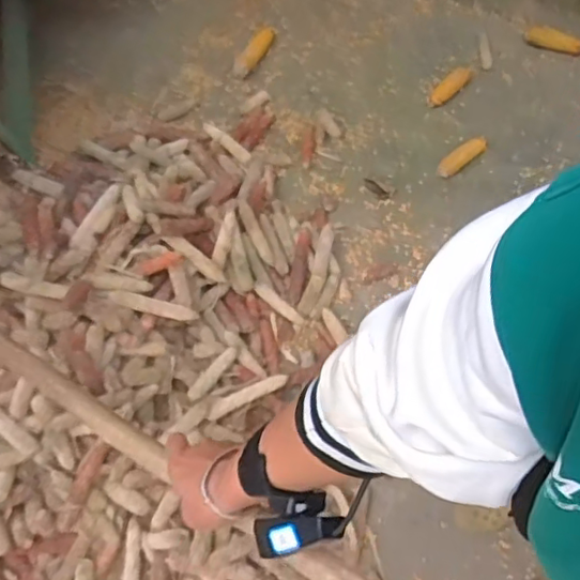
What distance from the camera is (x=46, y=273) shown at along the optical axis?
51.37 inches

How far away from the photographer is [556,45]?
5.037 feet

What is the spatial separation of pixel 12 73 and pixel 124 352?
0.807 m

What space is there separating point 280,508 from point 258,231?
98.8 cm

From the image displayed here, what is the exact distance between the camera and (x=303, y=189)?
1.513 meters

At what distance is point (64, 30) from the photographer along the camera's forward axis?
5.530 ft

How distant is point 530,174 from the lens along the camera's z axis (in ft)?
4.469

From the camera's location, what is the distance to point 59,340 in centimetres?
128.1

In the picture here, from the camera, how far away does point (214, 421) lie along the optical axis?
1.287m

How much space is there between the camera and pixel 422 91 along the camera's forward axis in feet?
5.054

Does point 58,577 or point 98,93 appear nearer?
point 58,577

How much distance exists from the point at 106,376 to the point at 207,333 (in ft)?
0.669

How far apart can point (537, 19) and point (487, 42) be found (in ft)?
0.506

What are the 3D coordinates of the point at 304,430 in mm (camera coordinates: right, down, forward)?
(13, 94, 447)

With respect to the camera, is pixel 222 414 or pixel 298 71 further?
pixel 298 71

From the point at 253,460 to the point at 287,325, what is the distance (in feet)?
2.902

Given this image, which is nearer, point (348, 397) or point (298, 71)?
point (348, 397)

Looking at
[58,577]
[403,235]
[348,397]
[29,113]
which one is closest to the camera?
[348,397]

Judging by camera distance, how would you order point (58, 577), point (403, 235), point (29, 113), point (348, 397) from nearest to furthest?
point (348, 397), point (58, 577), point (403, 235), point (29, 113)

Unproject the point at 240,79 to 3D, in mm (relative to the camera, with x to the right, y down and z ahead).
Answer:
(-128, -559, 1631)

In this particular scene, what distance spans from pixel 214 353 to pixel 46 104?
2.629 feet

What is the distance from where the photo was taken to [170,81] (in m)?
1.630

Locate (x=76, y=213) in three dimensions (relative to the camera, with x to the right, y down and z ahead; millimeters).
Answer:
(-445, -172, 1403)
